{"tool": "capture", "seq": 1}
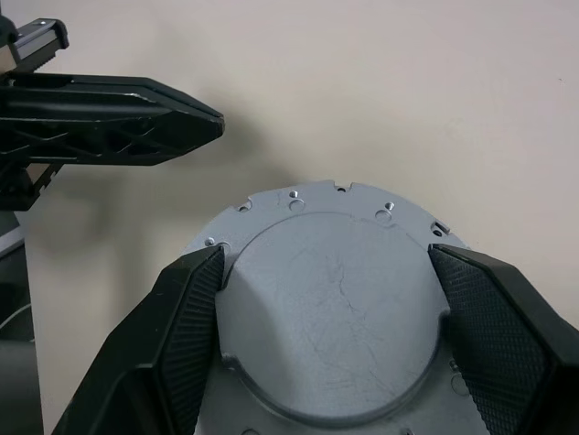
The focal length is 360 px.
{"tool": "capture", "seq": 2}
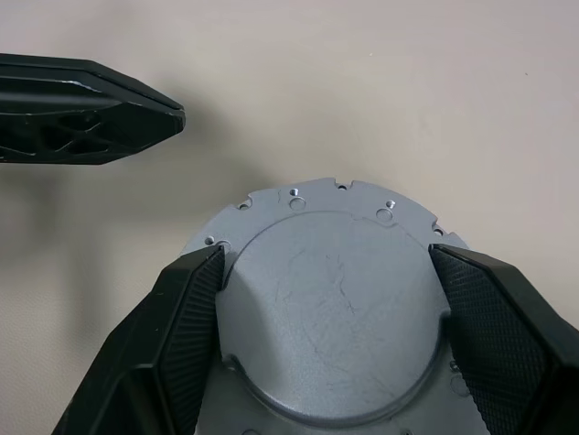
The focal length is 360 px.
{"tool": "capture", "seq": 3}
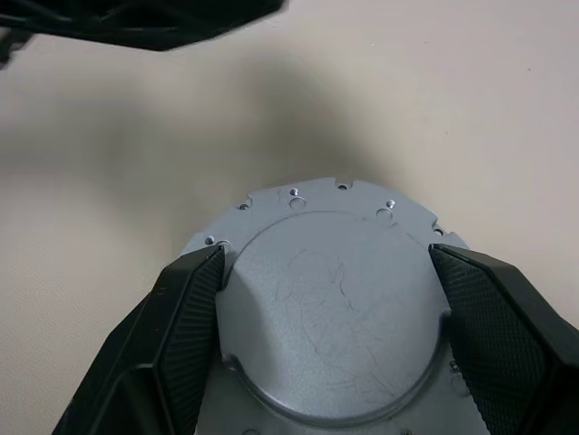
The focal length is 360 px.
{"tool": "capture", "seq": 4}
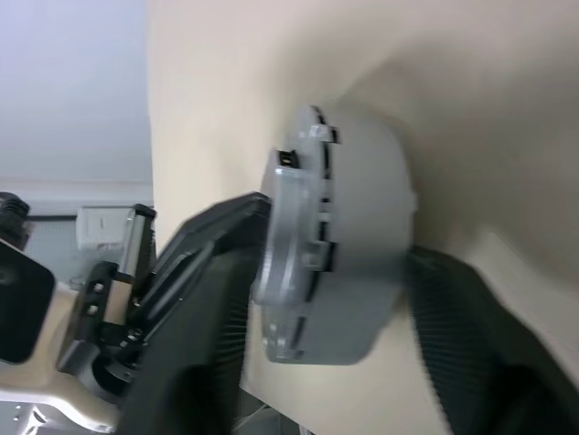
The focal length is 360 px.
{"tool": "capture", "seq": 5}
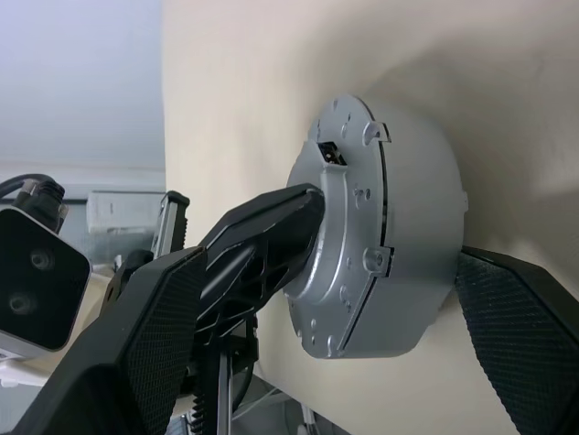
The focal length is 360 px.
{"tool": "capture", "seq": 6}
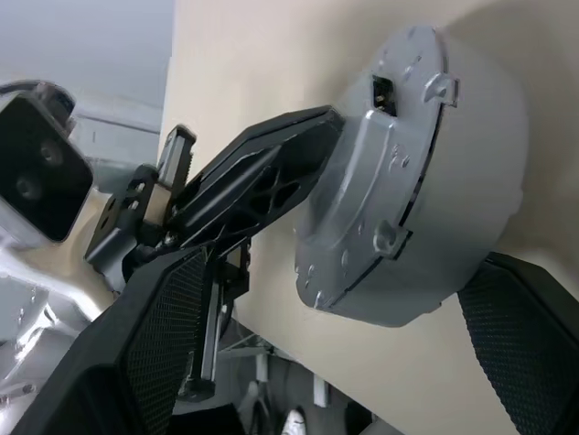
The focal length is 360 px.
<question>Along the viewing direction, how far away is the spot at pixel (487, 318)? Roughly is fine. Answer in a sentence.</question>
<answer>In camera coordinates, the spot at pixel (487, 318) has a depth of 77mm.</answer>
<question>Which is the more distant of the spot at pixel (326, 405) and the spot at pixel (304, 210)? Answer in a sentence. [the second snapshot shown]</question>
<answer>Of the two, the spot at pixel (326, 405) and the spot at pixel (304, 210), the farther is the spot at pixel (304, 210).</answer>
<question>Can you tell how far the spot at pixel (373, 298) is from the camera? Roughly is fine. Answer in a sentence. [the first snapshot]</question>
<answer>From the look of it, the spot at pixel (373, 298) is 90mm from the camera.</answer>
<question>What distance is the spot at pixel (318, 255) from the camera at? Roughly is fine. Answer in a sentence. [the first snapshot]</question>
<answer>The estimated depth of the spot at pixel (318, 255) from the camera is 97mm.</answer>
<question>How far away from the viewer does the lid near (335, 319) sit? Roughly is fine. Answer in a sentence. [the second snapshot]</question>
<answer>The z-distance from the camera to the lid near (335, 319) is 86mm.</answer>
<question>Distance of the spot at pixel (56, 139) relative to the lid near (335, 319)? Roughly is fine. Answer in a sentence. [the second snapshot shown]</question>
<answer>The 3D distance between the lid near (335, 319) and the spot at pixel (56, 139) comes to 95mm.</answer>
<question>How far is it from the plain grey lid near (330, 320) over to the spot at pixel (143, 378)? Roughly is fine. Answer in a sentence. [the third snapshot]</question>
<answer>The straight-line distance between the plain grey lid near (330, 320) and the spot at pixel (143, 378) is 43mm.</answer>
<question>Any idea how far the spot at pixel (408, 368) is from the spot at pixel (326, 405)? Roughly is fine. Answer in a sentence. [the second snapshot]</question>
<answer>The spot at pixel (326, 405) lies at a distance from the spot at pixel (408, 368) of about 20mm.</answer>
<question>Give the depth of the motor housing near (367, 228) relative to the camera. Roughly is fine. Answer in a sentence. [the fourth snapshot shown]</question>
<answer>The estimated depth of the motor housing near (367, 228) from the camera is 90mm.</answer>
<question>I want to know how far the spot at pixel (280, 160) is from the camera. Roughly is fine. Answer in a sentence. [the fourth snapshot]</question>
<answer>The spot at pixel (280, 160) lies at roughly 107mm from the camera.</answer>
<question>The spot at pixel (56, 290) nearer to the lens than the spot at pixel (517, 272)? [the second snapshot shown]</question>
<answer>Nope.</answer>
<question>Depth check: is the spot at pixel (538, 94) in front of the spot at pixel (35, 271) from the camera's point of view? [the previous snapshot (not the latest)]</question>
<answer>Yep.</answer>
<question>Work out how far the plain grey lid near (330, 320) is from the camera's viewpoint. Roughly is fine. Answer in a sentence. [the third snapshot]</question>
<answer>In camera coordinates, the plain grey lid near (330, 320) has a depth of 84mm.</answer>
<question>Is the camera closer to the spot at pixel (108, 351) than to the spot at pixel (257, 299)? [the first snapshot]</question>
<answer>Yep.</answer>
